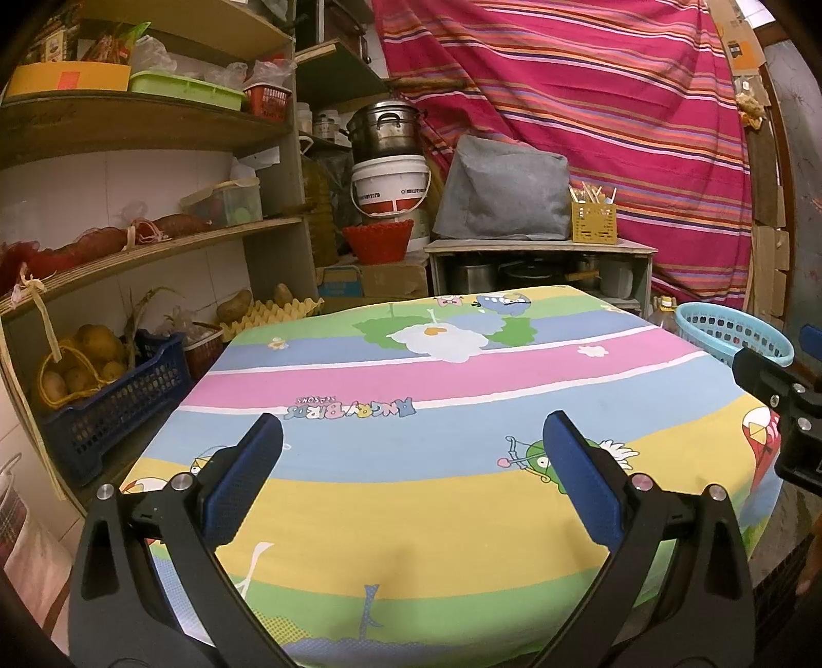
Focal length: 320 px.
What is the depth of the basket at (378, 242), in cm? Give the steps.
Real span: about 18.0 cm
Opposite edges: (351, 246), (409, 240)
Apparent span = sqrt((409 - 351)^2 + (246 - 240)^2) = 58 px
Distance = focal length * real span / apparent span = 320 * 18.0 / 58 = 99.3 cm
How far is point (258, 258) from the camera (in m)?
0.96
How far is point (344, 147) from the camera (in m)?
1.18
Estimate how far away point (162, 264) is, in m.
0.63
